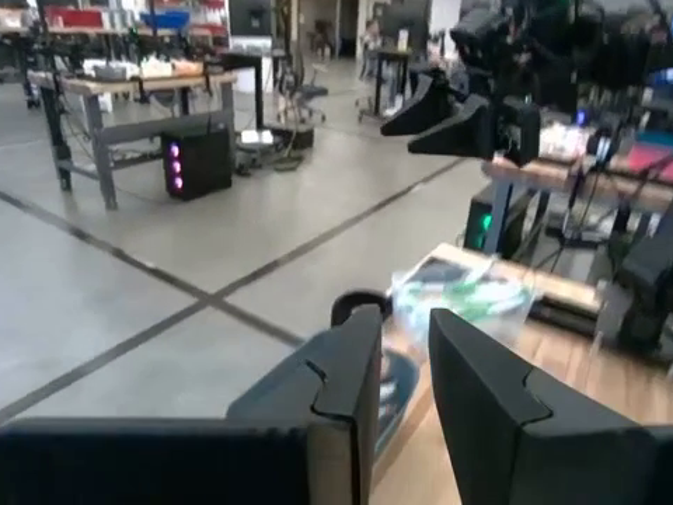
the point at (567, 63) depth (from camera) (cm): 45
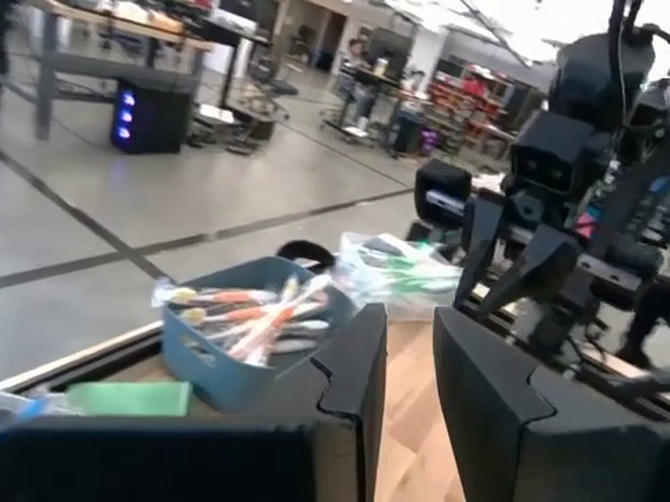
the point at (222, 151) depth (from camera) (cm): 453
